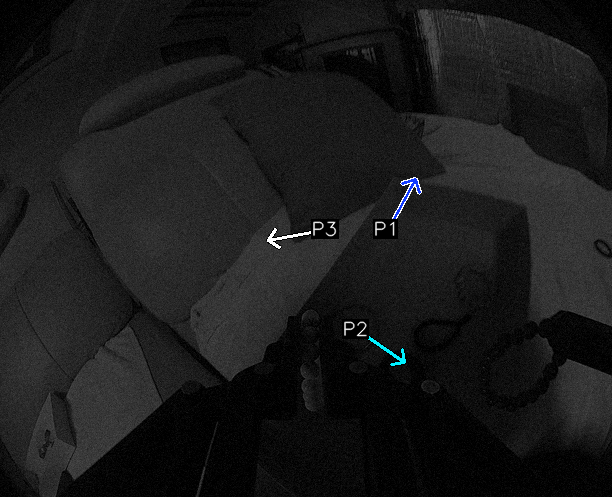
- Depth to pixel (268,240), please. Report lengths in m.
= 0.387
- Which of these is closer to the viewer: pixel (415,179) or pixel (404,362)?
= pixel (404,362)
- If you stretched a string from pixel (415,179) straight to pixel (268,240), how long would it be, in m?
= 0.326
